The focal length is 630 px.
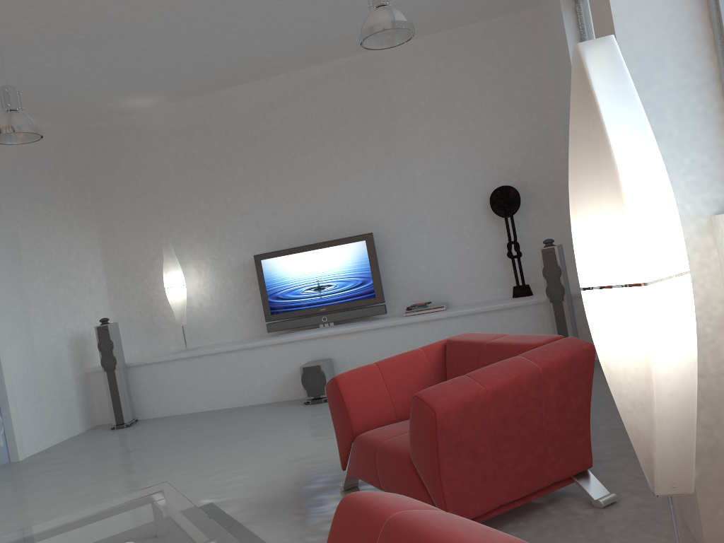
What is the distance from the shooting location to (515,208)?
6216 mm

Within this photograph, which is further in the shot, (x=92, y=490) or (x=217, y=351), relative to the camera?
(x=217, y=351)

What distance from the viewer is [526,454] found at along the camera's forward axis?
2735mm

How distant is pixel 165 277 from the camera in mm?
7051

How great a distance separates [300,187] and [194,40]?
196 centimetres

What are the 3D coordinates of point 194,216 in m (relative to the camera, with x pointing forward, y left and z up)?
(7.33, 1.95, 0.64)

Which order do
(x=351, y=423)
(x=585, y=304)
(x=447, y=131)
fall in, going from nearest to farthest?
1. (x=585, y=304)
2. (x=351, y=423)
3. (x=447, y=131)

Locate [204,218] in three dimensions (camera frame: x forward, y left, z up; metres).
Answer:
(7.30, 1.83, 0.61)

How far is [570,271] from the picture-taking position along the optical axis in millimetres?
6384

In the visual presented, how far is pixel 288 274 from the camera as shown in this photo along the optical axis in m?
6.84

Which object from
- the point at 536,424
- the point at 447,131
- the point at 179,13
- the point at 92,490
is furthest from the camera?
the point at 447,131

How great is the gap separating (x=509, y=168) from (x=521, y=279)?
1.16m

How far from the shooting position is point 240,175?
282 inches

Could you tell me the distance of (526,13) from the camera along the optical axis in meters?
6.36

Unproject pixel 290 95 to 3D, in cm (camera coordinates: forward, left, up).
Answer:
(698, 79, 196)

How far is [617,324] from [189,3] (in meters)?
4.33

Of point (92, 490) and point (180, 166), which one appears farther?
point (180, 166)

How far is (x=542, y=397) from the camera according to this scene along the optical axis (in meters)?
2.76

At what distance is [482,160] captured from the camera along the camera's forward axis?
6530 mm

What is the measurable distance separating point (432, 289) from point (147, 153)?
12.2 ft

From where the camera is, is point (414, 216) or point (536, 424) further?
point (414, 216)

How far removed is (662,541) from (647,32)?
1887 mm

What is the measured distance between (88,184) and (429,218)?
4194 millimetres
